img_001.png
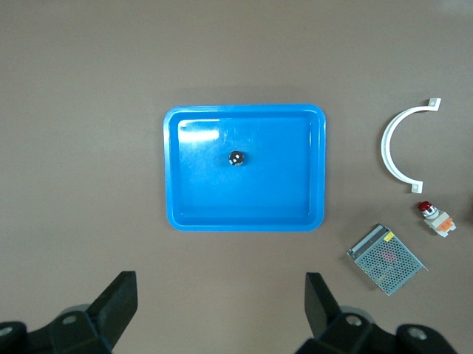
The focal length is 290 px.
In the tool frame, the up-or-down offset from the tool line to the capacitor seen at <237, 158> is 2.7 inches up.
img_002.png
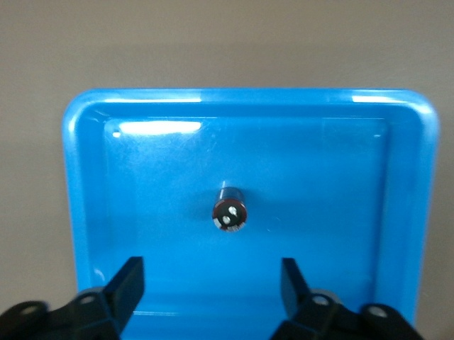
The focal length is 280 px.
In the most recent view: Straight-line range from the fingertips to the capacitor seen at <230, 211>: 2.9 inches.
